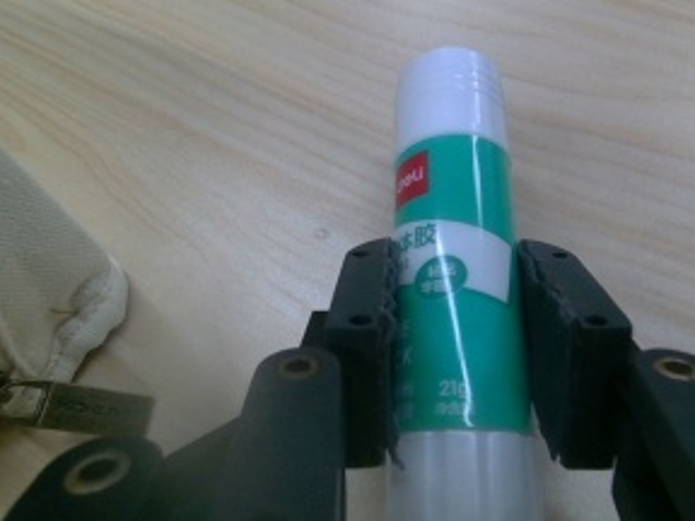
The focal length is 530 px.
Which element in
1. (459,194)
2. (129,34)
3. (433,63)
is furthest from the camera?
(129,34)

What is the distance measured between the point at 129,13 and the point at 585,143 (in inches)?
6.85

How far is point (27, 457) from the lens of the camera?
0.422ft

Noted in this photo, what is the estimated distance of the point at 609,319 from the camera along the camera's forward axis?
7.0cm

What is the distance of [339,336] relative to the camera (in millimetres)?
74

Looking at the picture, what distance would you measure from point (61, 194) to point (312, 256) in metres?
0.083

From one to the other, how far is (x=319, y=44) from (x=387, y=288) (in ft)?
0.408

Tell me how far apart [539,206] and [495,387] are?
0.072 m

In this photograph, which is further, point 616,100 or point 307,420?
point 616,100

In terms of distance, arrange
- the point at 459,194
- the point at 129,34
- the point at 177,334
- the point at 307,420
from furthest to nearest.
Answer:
the point at 129,34 → the point at 177,334 → the point at 459,194 → the point at 307,420

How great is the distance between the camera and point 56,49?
0.203 m

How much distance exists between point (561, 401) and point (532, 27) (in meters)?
0.140

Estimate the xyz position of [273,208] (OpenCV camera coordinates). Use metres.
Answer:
(-0.020, -0.015, 0.151)

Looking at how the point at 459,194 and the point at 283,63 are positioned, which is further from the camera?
the point at 283,63

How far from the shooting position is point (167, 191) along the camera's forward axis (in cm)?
16.1

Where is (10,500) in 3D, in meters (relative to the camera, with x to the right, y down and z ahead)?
(-0.073, 0.053, 0.124)

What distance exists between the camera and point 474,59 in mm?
116

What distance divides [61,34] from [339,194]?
136 mm

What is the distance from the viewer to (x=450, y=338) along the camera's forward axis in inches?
3.20

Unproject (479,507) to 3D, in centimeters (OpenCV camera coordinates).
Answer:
(1.9, 3.5, 7.3)

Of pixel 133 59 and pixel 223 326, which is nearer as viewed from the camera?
pixel 223 326

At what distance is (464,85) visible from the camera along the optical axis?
109 mm

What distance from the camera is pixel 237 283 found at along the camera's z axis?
5.57 inches
